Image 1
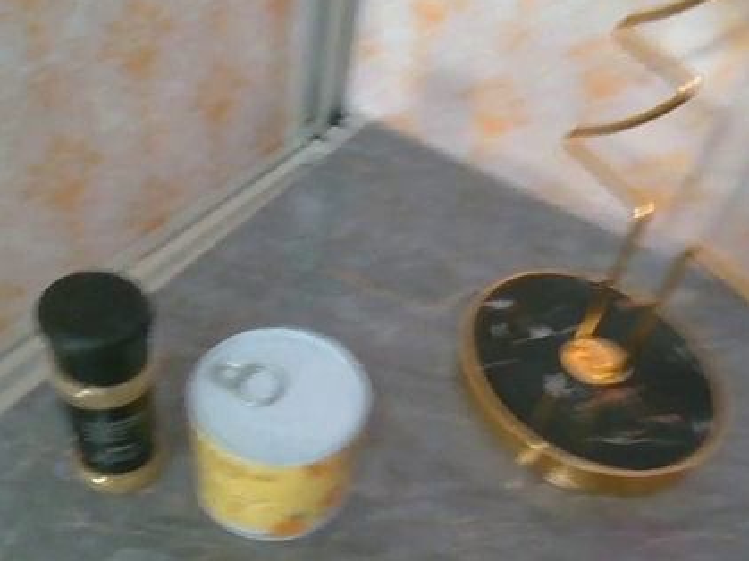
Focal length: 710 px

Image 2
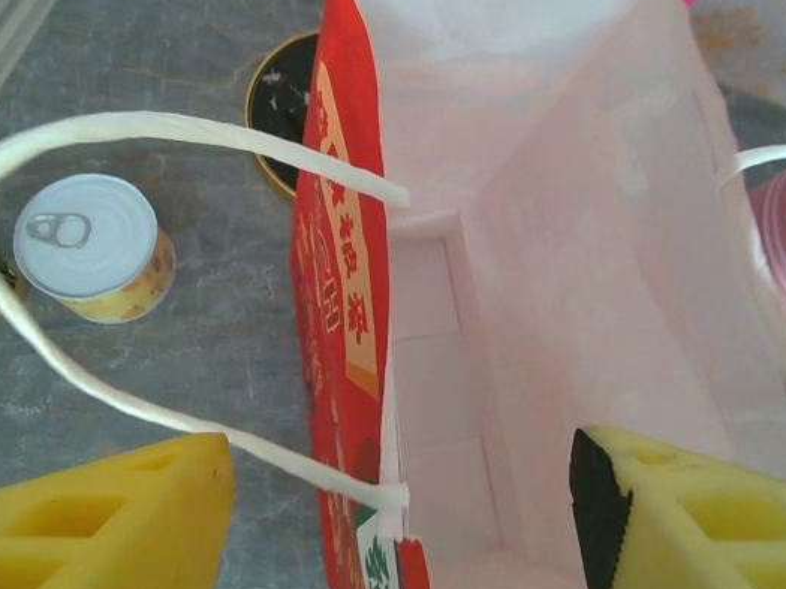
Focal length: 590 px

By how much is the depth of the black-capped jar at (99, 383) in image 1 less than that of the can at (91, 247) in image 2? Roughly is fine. 6cm
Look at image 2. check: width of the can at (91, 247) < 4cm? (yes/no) no
